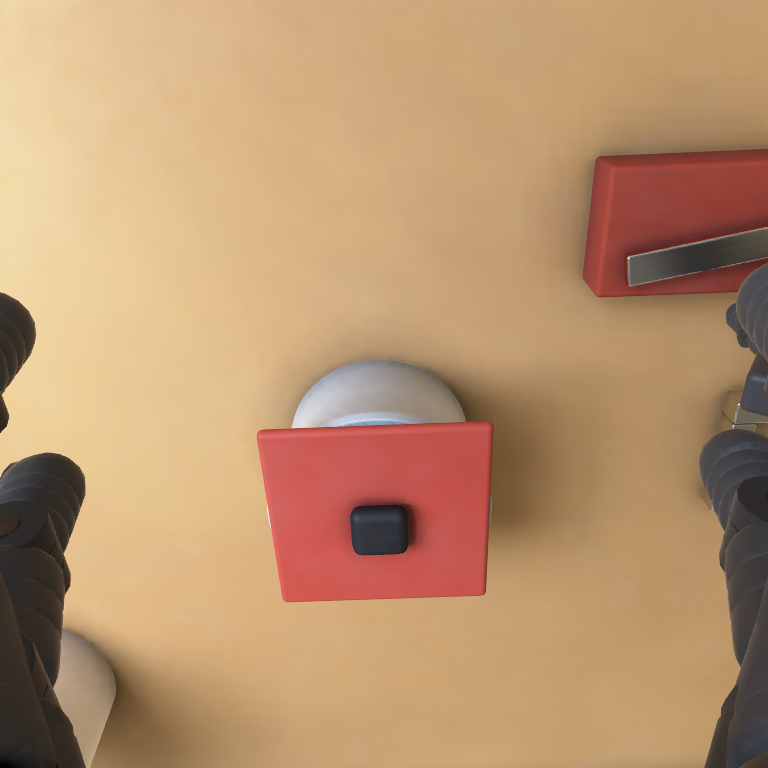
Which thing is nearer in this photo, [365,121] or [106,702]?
[365,121]

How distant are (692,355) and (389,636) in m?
0.360

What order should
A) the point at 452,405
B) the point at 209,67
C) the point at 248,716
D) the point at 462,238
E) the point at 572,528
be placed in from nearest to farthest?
the point at 209,67 → the point at 462,238 → the point at 452,405 → the point at 572,528 → the point at 248,716

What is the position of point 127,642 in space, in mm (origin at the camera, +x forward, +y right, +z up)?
(620, -237, -239)

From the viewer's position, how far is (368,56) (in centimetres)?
38.3

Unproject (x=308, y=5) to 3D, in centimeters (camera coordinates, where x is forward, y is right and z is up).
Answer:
(37.0, -4.2, 20.9)

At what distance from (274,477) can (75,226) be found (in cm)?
20.6

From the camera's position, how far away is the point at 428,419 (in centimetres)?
41.8

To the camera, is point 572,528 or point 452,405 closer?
point 452,405

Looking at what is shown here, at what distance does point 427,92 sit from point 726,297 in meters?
0.244

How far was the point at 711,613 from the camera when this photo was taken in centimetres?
60.6

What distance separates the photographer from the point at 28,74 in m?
0.386

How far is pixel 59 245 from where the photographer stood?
43.6 centimetres

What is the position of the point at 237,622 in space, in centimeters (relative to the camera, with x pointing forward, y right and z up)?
(60.8, -13.3, -21.6)

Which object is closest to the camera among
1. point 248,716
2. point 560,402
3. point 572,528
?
point 560,402

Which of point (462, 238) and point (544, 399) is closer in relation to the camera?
point (462, 238)

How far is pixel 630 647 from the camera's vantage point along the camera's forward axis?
627 millimetres

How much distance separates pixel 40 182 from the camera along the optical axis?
41.6cm

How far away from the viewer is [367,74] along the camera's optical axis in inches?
15.25

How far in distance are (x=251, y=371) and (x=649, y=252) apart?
0.274 metres

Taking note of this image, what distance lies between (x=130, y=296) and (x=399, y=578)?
26.2 cm

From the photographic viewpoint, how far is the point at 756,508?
117mm

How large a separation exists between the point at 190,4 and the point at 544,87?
0.671 ft
